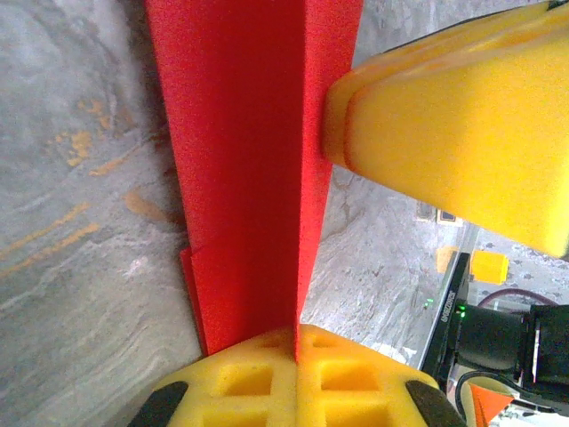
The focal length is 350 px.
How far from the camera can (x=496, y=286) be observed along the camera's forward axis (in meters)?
0.488

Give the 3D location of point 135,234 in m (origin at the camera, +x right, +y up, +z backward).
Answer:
(-0.027, -0.004, -0.060)

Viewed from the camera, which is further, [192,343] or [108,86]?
[192,343]

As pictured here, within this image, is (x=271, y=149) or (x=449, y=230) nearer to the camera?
(x=271, y=149)

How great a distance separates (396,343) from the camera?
21.5cm

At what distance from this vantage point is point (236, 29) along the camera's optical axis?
2.38 inches

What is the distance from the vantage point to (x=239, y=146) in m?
0.066

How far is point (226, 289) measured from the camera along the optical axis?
0.242ft

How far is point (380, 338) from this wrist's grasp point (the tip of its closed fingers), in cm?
10.8

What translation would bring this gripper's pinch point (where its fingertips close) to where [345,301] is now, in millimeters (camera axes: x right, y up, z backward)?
(21, 0, -48)

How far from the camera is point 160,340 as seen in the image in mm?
67

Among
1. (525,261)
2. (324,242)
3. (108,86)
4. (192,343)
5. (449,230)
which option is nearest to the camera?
(108,86)

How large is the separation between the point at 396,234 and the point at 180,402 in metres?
0.152

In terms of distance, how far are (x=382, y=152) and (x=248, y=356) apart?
0.049 m

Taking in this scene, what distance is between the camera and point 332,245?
4.89 inches

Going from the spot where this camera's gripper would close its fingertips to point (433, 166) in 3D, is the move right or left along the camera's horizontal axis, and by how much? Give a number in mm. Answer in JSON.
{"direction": "right", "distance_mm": 23}

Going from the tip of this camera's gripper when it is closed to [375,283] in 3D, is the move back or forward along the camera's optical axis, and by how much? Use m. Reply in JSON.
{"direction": "forward", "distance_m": 0.076}

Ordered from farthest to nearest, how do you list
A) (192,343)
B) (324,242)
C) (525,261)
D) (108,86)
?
1. (525,261)
2. (324,242)
3. (192,343)
4. (108,86)

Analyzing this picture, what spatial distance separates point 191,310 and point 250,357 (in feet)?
0.051

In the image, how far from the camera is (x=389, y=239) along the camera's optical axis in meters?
0.178

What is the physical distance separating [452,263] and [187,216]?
0.364 metres

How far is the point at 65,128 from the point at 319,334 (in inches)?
2.58

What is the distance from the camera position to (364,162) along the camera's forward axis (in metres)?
0.063

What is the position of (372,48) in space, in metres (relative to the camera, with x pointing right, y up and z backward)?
(0.032, 0.064, -0.134)

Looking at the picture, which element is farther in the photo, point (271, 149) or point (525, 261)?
point (525, 261)

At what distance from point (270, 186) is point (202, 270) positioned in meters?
0.022

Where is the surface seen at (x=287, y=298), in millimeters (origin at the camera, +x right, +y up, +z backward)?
(0, -19, -81)
